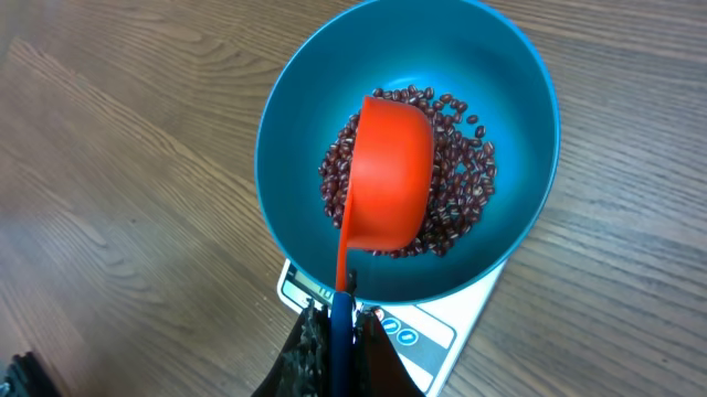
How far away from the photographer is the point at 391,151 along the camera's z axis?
0.490ft

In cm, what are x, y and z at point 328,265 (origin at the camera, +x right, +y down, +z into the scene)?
(-1.3, 4.1, 21.4)

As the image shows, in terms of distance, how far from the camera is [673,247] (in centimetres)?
21.1

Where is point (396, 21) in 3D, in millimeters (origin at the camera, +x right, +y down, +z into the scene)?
(27, -104, 210)

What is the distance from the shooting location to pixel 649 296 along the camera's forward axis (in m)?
0.213

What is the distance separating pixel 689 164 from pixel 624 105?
51 mm

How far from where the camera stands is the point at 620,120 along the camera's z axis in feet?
0.752

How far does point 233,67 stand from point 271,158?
20.7 centimetres

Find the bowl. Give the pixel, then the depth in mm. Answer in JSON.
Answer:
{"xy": [498, 66], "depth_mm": 193}

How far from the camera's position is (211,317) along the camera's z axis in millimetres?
359

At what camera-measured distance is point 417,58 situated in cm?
23.6

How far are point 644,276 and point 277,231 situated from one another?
0.733 feet

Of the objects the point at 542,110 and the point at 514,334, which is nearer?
the point at 542,110

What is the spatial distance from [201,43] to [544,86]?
0.386 metres

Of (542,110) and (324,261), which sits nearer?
(542,110)

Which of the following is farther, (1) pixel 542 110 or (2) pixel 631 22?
(2) pixel 631 22

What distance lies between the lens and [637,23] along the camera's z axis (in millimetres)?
232

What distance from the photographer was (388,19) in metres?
0.209

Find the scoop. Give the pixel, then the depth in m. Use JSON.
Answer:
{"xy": [389, 165], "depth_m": 0.148}

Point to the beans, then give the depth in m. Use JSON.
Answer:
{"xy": [466, 181], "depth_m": 0.222}
